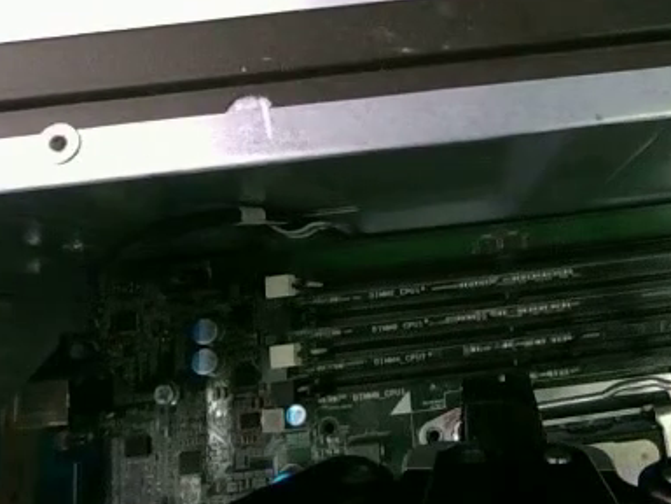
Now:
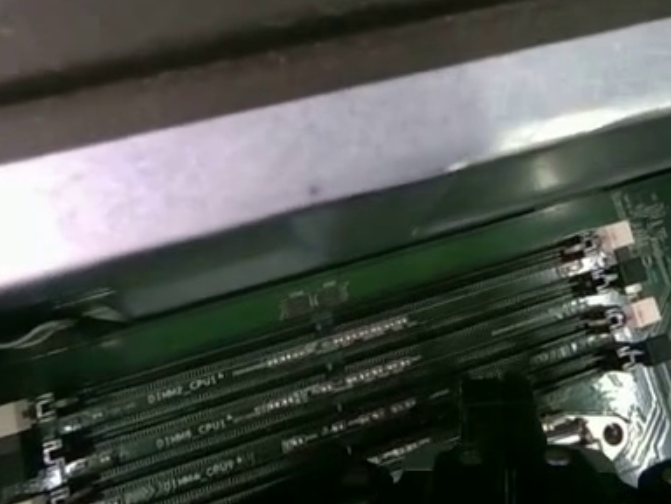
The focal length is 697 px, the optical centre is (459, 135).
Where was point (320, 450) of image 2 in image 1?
[493, 358]
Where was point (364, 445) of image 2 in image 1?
[527, 362]
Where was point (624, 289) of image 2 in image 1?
out of view
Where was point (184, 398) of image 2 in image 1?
[395, 299]
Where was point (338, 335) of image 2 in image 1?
[515, 273]
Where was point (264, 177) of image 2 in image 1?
[576, 111]
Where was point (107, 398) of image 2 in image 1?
[343, 287]
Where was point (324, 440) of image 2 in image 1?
[496, 352]
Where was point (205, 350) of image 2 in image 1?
[414, 267]
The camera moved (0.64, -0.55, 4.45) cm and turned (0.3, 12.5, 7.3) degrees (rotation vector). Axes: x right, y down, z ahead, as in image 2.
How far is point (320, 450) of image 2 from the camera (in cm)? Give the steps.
Same point in image 1: (493, 358)
Lens distortion: small
Corrected for the turn = (493, 358) rotated by (-0.3, -12.5, -7.3) degrees = (369, 368)
Parallax in y = 368 - 450 = -82 px
Pixels from centre = 368 - 135 = 233 px
Depth = (focal length * move down - pixels from centre * move ahead) / parallax = (697 * (-0.55) - 233 * 4.45) / (-82) = (-383.35 - 1036.85) / (-82) = -1420.2 / (-82) = 17.3 cm
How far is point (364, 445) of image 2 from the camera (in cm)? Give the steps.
Same point in image 1: (527, 362)
Lens distortion: small
Corrected for the turn = (527, 362) rotated by (-0.3, -12.5, -7.3) degrees = (403, 365)
Parallax in y = 365 - 445 = -80 px
Pixels from centre = 365 - 135 = 230 px
Depth = (focal length * move down - pixels from centre * move ahead) / parallax = (697 * (-0.55) - 230 * 4.45) / (-80) = (-383.35 - 1023.5) / (-80) = -1406.85 / (-80) = 17.6 cm
